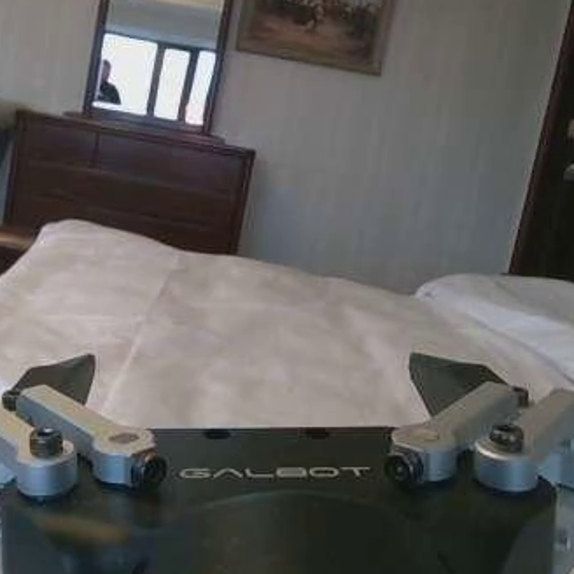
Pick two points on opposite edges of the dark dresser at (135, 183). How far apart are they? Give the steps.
Real size ~ 114.0 cm
Edges: (11, 166), (245, 198)
Size in pixels = sqrt((245 - 11)**2 + (198 - 166)**2) = 236 px
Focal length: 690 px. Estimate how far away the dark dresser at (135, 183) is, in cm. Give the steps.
Distance = focal length * real size / size in pixels = 690 * 114.0 / 236 = 333.3 cm
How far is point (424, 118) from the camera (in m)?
3.791
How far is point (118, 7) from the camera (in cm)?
367.8
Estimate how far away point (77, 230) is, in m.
1.769
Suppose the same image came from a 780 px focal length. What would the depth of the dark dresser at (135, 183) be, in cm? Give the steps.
Distance = focal length * real size / size in pixels = 780 * 114.0 / 236 = 376.8 cm
